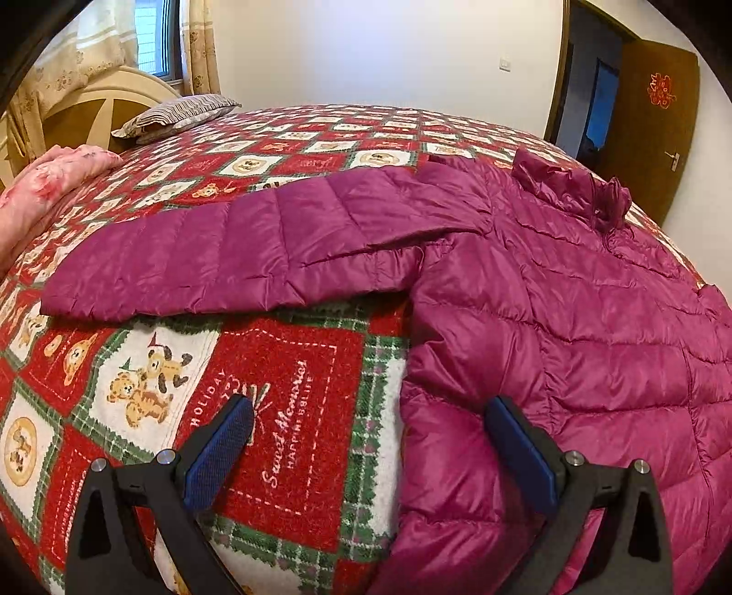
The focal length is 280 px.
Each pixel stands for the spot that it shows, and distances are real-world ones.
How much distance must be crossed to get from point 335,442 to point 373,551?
0.05 metres

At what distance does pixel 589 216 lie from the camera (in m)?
0.25

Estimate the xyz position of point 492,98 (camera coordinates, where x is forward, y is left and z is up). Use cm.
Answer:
(144.9, -89.9, 158.4)

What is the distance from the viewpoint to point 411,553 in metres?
0.07

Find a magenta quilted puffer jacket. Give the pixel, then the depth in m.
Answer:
[572, 321], 0.142 m

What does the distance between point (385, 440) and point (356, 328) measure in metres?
0.06

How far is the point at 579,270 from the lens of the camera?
0.18 metres

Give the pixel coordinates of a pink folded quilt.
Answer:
[46,183]

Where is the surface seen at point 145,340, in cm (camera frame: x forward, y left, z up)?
(13.2, 13.6, -1.5)

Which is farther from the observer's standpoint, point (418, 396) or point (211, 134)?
point (211, 134)

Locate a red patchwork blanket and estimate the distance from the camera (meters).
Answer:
(293, 412), 0.114 meters

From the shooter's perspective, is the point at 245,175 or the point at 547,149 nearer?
the point at 245,175

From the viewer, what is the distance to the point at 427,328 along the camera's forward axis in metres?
0.13

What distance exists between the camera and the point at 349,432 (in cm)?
11.0

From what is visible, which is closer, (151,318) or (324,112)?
(151,318)

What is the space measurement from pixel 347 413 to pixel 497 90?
2.31 metres

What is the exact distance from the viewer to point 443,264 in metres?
0.15

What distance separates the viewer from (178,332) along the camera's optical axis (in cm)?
14.0

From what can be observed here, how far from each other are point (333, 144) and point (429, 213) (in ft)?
1.14

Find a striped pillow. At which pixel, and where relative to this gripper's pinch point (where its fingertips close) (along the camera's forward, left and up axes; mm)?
(174, 115), offset (634, 841, 905)

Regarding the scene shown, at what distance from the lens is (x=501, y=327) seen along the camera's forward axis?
127 millimetres
